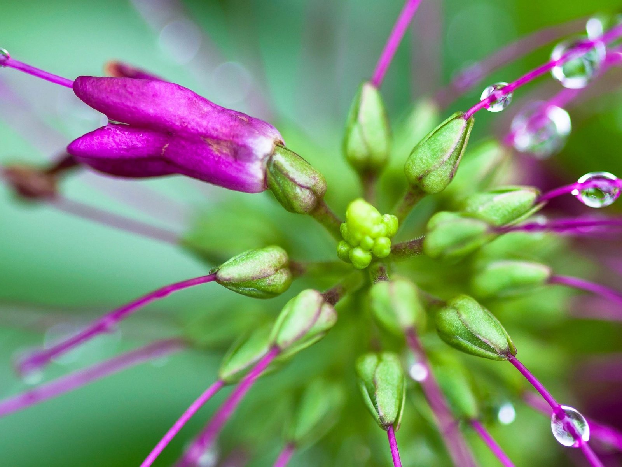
The distance between the lens and the magenta petal at pixel column 119, row 143 is 4.7 centimeters.
